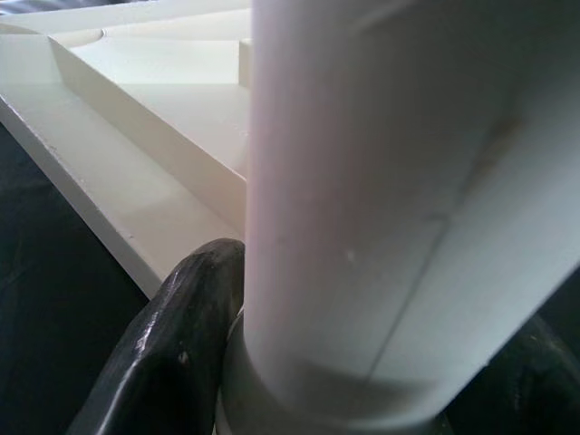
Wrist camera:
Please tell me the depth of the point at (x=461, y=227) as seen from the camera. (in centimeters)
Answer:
5.0 cm from the camera.
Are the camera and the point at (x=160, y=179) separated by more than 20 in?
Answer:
no
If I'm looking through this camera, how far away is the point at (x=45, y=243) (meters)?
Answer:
It's 0.159 m away.
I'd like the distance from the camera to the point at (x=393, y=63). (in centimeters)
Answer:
Close to 4.4 cm.
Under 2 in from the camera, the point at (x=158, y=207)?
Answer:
no
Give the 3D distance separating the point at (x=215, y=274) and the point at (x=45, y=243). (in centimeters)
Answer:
I get 12.8 cm.
